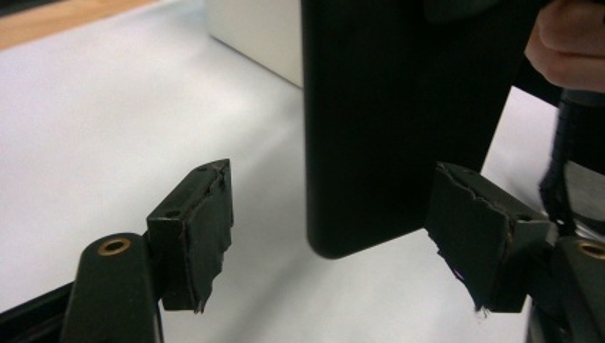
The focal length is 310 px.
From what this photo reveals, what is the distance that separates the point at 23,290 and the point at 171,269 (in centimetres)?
17.3

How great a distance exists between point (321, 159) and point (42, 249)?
7.88 inches

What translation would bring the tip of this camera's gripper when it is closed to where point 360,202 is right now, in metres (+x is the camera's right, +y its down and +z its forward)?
(0.010, 0.004, -0.003)

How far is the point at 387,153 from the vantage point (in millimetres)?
104

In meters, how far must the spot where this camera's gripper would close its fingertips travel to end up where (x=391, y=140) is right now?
0.03

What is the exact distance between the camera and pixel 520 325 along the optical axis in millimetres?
216

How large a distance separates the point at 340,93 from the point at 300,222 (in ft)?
0.53

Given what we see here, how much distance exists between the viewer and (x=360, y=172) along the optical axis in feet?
0.34

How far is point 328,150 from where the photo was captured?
0.09 meters

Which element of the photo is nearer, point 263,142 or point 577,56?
point 577,56

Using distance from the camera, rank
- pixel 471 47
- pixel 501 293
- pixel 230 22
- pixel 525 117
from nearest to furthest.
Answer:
1. pixel 501 293
2. pixel 471 47
3. pixel 230 22
4. pixel 525 117

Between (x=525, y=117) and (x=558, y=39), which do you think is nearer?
(x=558, y=39)

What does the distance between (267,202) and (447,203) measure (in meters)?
0.17

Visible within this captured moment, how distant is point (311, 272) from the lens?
0.697ft

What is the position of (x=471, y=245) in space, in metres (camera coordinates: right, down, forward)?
(0.041, 0.018, 0.075)

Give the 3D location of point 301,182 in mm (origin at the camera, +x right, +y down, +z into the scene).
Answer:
(0, 9, 259)

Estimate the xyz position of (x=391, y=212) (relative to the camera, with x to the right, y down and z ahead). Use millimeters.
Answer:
(35, 16, 119)

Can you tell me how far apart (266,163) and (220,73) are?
0.13 m

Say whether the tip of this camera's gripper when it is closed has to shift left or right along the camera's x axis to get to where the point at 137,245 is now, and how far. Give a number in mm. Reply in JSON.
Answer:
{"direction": "left", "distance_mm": 46}

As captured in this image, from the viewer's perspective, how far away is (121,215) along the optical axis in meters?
0.21

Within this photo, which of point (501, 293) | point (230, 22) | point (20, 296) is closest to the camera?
point (501, 293)

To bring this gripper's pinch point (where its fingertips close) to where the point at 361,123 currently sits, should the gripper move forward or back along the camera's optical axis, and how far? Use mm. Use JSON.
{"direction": "back", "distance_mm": 19}

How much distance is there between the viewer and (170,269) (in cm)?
7.0

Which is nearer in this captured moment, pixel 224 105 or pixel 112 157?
pixel 112 157

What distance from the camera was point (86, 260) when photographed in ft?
0.20

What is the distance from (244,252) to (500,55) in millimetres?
179

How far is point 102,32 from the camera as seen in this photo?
0.34 metres
